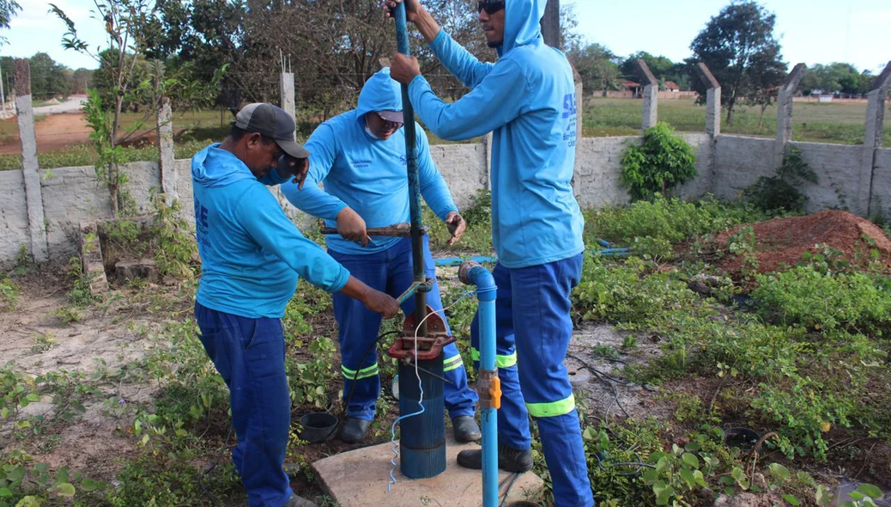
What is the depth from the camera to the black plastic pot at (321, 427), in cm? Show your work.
Edges: (300, 422), (338, 422)
Real size across the view ~ 21.9 cm
Apparent size = 338 - 300 = 38 px
Focal length ~ 690 px
Distance = focal length * real size / apparent size = 690 * 21.9 / 38 = 397.7 cm
